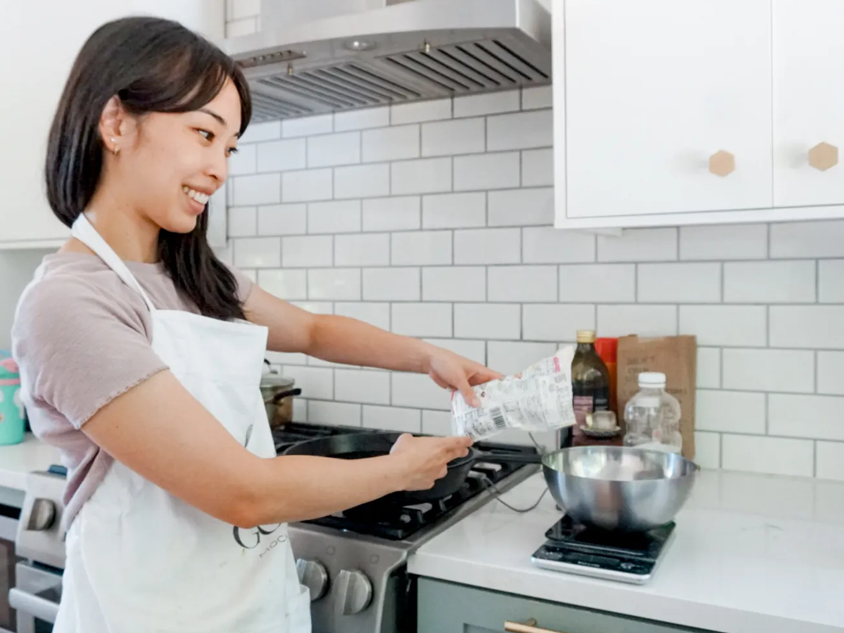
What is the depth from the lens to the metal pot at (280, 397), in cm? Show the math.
Edge pixels: (274, 372), (274, 428)
Actual span across the line of sight ~ 14.6 cm
Apparent span = 428 - 372 = 56 px
Focal length ~ 780 px
Depth = focal length * actual span / apparent span = 780 * 14.6 / 56 = 203.4 cm
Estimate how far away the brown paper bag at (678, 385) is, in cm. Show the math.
Edge pixels: (688, 335), (688, 458)
Actual span across the line of sight ~ 26.1 cm
Apparent span = 458 - 335 = 123 px
Depth = focal length * actual span / apparent span = 780 * 26.1 / 123 = 165.5 cm
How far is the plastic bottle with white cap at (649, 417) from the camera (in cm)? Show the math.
Edge pixels: (652, 371), (652, 449)
Actual span across the line of sight ~ 15.8 cm
Apparent span = 449 - 371 = 78 px
Depth = focal length * actual span / apparent span = 780 * 15.8 / 78 = 158.0 cm
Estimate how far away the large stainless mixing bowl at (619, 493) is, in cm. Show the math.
Edge pixels: (543, 472), (694, 481)
Actual span across the line of sight ~ 22.9 cm
Apparent span = sqrt((694 - 543)**2 + (481 - 472)**2) = 151 px
Depth = focal length * actual span / apparent span = 780 * 22.9 / 151 = 118.3 cm
